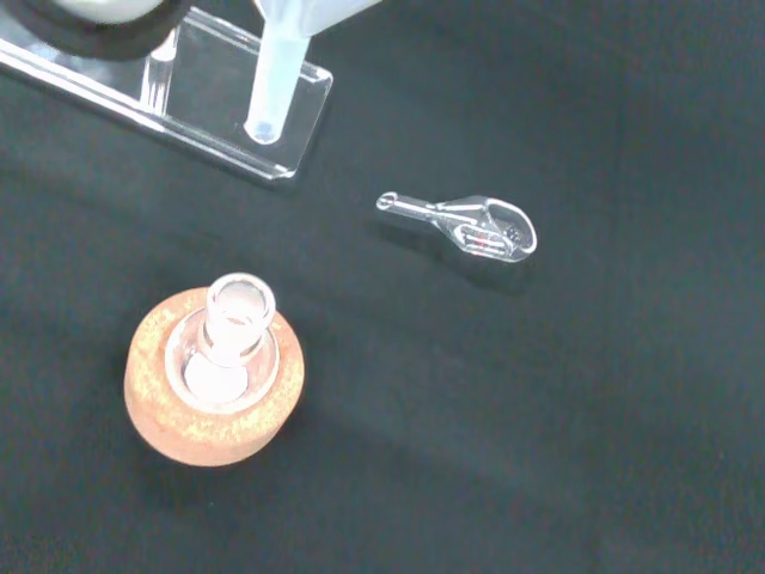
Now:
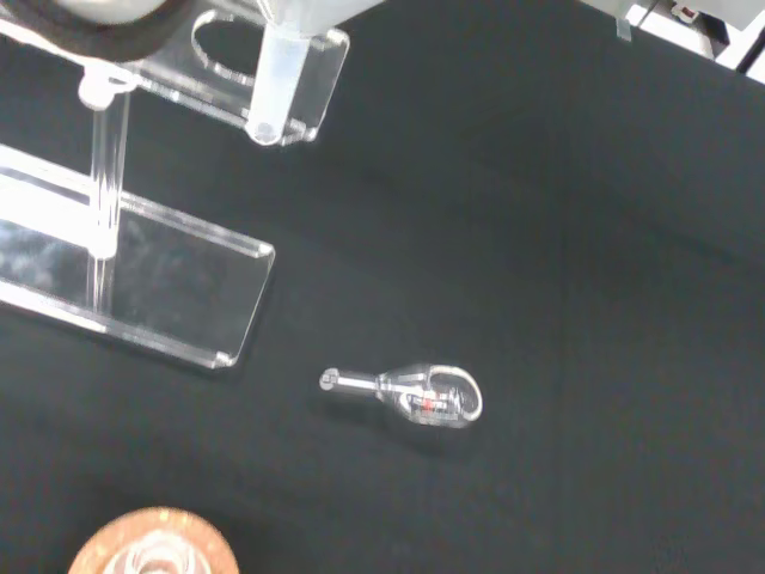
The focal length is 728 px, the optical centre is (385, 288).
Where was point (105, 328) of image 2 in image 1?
[164, 128]
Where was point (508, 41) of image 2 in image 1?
out of view
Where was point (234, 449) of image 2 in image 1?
[292, 255]
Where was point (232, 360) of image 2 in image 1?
[290, 174]
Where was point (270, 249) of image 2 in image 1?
[328, 75]
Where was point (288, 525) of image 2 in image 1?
[345, 329]
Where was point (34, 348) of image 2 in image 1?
[94, 137]
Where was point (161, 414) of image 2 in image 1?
[221, 214]
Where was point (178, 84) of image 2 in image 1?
out of view
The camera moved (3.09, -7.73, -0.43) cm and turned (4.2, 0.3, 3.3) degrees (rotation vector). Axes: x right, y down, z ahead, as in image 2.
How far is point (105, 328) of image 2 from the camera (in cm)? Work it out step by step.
In image 1: (164, 128)
Lens distortion: small
Without the rotation = (164, 128) rotated by (-4.2, -0.3, -3.3) degrees = (155, 196)
Parallax in y = 196 - 328 = -132 px
Pixels from centre = 196 - 288 = -92 px
Depth = (focal length * move down - pixels from centre * move ahead) / parallax = (728 * (-7.73) - (-92) * (-0.43)) / (-132) = (-5627.44 - 39.56) / (-132) = -5667 / (-132) = 42.9 cm
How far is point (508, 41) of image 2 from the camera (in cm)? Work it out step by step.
In image 1: out of view, so can't triangulate
Depth: about 76.6 cm
